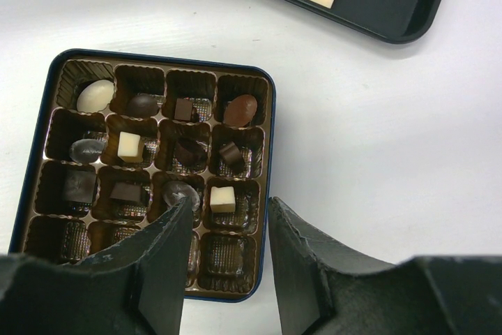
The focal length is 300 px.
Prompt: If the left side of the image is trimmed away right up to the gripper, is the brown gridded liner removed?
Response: yes

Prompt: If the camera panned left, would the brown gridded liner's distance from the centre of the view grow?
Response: no

